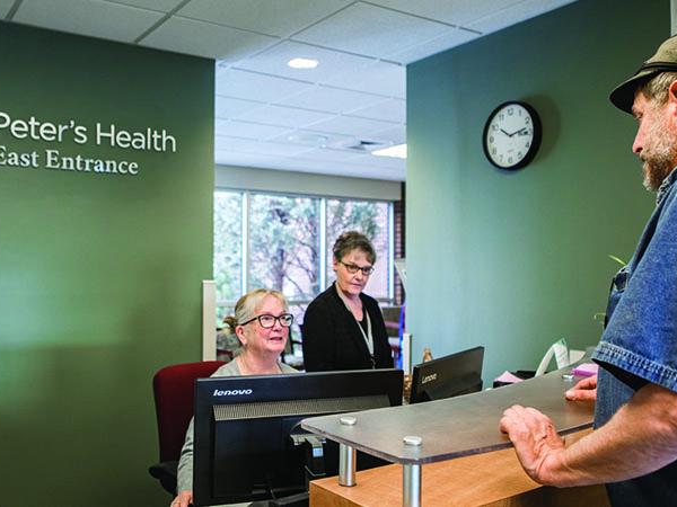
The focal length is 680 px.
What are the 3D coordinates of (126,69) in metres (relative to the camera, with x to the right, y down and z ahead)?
(-1.17, -1.02, 3.68)

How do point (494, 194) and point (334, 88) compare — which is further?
point (334, 88)

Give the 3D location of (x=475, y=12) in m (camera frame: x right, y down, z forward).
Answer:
(0.66, -1.16, 3.28)

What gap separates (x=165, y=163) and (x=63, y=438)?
1.58 metres

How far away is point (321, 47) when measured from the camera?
12.3ft

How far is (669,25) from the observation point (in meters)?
2.82

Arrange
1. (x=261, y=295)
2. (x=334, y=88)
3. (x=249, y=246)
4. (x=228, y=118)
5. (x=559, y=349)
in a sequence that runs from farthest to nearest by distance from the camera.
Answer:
(x=249, y=246), (x=228, y=118), (x=334, y=88), (x=559, y=349), (x=261, y=295)

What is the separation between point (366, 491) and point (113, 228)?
2.90 meters

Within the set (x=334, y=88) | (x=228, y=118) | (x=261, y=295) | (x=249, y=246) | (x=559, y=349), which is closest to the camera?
(x=261, y=295)

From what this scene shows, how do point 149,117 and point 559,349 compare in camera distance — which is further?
point 149,117

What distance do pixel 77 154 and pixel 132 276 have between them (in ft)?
2.34

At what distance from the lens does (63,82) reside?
348 centimetres

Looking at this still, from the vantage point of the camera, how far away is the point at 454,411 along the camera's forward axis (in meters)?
1.16

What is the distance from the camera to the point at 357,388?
5.15ft

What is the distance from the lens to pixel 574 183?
3.23 m

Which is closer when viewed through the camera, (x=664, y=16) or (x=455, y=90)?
(x=664, y=16)

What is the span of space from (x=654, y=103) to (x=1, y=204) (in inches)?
124

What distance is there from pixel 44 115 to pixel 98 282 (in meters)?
0.91

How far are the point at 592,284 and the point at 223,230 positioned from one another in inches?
243

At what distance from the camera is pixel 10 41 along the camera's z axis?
131 inches

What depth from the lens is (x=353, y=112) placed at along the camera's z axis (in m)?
5.35

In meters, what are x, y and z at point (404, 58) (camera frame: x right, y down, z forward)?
(0.39, -1.15, 3.99)

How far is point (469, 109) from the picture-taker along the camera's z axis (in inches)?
148
